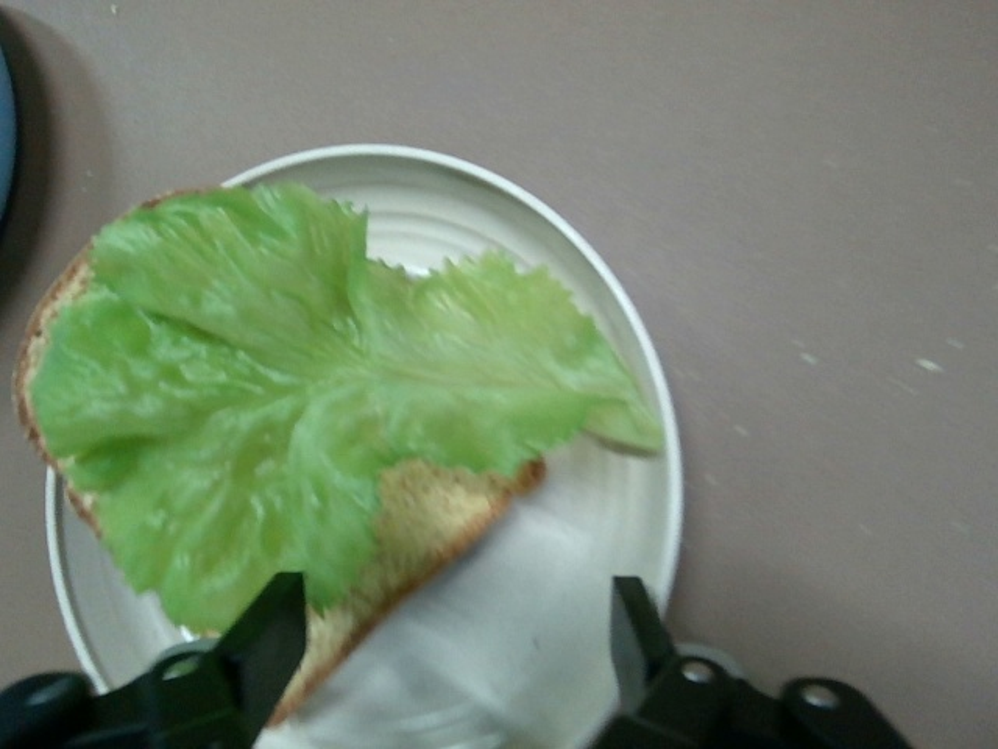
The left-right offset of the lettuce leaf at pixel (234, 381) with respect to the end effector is 5.3 cm to the left.
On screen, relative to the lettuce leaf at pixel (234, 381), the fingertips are lower.
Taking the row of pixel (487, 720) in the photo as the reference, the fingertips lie above it.
